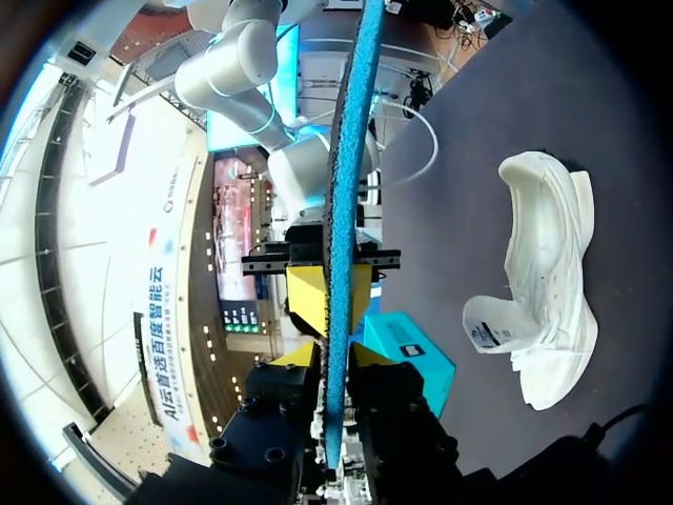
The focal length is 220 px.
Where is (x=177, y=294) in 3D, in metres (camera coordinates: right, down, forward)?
(-4.301, 0.990, 4.943)

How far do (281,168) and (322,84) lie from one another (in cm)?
359.5

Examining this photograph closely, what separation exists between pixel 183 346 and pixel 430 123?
22.641 ft

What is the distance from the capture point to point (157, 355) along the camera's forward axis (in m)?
4.257

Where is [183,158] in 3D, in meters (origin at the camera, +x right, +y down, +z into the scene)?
(-4.227, -2.793, 4.729)

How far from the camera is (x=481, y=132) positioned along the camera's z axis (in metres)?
0.290

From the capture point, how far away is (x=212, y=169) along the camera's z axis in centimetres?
560.1

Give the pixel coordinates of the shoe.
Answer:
(547, 285)

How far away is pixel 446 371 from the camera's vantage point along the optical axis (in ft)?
1.286

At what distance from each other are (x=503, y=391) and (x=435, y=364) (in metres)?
0.192

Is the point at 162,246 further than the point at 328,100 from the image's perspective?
Yes

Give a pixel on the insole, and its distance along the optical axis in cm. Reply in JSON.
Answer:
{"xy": [339, 210], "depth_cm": 6.0}

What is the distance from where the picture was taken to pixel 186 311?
499.7 cm

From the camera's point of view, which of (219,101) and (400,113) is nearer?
(219,101)

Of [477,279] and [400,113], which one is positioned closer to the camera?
[477,279]

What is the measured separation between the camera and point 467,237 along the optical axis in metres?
0.385

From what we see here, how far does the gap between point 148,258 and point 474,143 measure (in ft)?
23.150

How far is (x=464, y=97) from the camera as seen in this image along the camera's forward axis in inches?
11.93

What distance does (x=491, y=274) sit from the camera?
1.025ft
